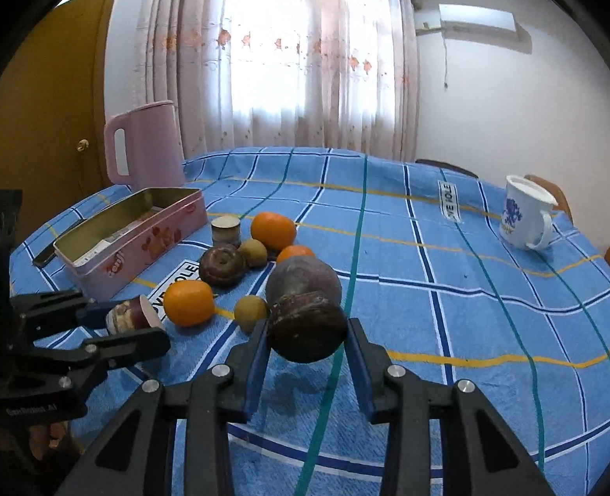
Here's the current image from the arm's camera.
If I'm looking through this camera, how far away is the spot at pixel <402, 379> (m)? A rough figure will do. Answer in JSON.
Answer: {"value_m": 0.07}
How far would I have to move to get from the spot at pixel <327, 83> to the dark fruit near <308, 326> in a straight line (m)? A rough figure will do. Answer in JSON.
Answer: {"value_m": 1.59}
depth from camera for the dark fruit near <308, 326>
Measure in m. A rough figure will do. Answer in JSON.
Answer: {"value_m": 0.10}
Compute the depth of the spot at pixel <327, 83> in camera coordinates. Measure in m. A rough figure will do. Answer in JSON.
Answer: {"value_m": 1.26}
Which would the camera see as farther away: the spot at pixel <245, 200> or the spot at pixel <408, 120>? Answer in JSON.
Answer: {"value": "spot at pixel <408, 120>"}
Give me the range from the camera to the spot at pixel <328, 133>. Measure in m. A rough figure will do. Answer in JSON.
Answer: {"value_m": 1.45}
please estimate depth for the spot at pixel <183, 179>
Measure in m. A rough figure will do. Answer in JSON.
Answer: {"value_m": 0.51}
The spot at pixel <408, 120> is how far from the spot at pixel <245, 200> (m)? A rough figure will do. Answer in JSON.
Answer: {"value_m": 2.26}
